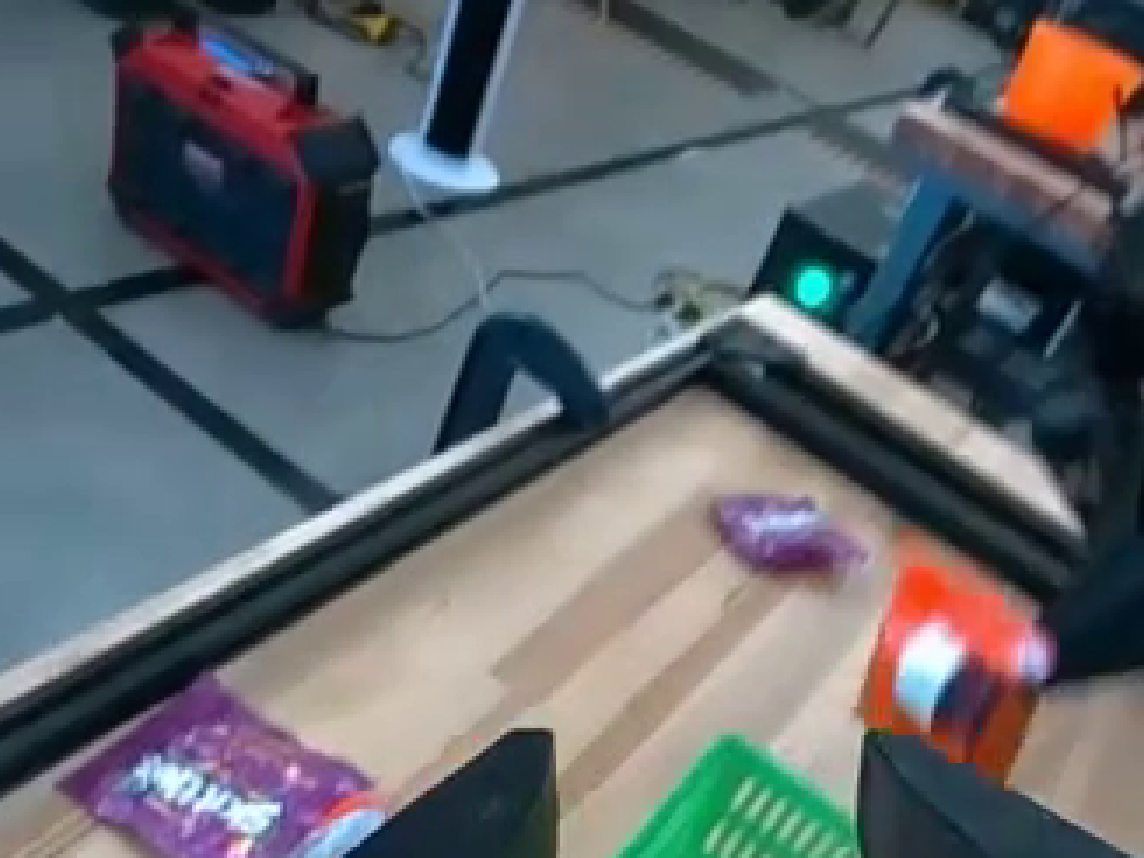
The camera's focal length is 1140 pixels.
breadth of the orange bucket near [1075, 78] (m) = 0.180
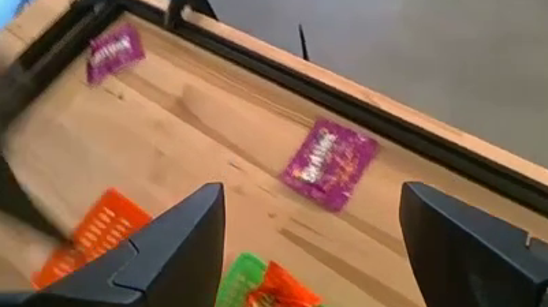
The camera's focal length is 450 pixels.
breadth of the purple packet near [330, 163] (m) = 0.069
